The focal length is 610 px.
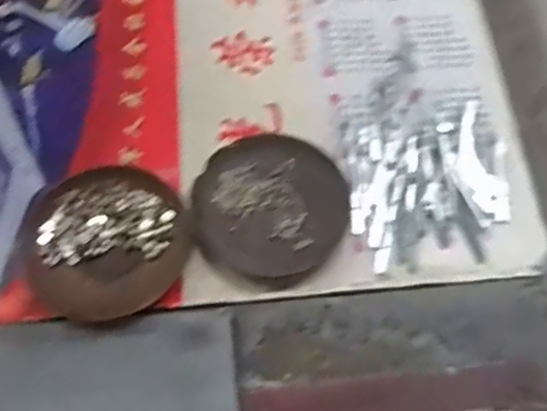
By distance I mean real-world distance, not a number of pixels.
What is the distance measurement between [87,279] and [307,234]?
15.9 cm

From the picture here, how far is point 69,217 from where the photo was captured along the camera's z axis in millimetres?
452

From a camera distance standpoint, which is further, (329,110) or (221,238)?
(329,110)

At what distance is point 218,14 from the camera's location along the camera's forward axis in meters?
0.547

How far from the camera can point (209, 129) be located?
0.498 m

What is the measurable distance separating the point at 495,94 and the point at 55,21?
39.0 centimetres

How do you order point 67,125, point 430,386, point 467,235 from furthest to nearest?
point 67,125 > point 467,235 > point 430,386

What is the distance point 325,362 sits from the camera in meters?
0.418

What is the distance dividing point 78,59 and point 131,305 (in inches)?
9.08

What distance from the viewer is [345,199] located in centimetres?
46.5

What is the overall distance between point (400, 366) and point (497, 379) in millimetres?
66

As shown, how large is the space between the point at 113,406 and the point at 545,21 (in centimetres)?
48.9

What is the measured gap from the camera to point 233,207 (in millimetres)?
459

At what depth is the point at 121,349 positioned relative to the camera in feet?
1.356

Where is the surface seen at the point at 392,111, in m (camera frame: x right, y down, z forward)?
(0.098, -0.077, 0.501)

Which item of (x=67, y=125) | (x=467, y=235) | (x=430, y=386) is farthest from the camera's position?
(x=67, y=125)

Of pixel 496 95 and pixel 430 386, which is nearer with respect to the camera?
pixel 430 386

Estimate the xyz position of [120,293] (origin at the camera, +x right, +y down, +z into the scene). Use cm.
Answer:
(-10.7, 6.2, 43.1)

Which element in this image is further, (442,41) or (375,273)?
(442,41)

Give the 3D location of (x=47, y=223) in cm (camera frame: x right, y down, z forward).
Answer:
(-16.3, 1.3, 44.9)

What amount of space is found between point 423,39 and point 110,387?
0.383m

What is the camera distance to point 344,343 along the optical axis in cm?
42.2

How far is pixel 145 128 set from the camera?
1.639 ft
